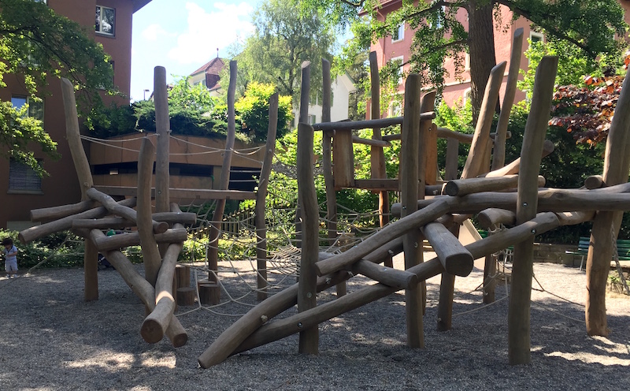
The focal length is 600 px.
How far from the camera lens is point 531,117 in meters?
4.65

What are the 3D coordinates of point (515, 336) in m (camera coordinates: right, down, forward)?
(1.60, 1.12, 4.80)

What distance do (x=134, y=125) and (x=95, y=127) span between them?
1.42 metres

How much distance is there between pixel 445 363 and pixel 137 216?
300cm

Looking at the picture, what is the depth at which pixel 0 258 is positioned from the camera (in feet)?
37.1

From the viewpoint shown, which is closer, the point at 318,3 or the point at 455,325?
the point at 455,325

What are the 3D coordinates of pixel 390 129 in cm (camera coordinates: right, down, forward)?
(227, -198, 1811)

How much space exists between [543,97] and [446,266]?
1585 millimetres

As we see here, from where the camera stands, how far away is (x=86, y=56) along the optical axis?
11.7 meters

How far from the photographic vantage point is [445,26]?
571 inches

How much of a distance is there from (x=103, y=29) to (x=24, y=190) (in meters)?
6.44

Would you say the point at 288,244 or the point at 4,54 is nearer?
the point at 288,244

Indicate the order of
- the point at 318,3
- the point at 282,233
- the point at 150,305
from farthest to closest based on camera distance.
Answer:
the point at 318,3
the point at 282,233
the point at 150,305

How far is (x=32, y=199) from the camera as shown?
18.9 m

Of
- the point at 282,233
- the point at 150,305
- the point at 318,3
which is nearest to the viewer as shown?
the point at 150,305

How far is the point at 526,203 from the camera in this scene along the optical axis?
475 cm

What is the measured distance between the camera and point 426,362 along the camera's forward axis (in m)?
4.99

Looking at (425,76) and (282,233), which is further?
(425,76)

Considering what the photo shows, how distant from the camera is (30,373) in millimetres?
4723

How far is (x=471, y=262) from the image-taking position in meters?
4.01

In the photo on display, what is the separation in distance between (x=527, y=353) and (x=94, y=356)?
12.1 feet

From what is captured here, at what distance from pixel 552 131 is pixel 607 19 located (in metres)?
2.66

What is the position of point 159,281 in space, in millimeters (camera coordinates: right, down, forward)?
(-1355, 751, 5227)
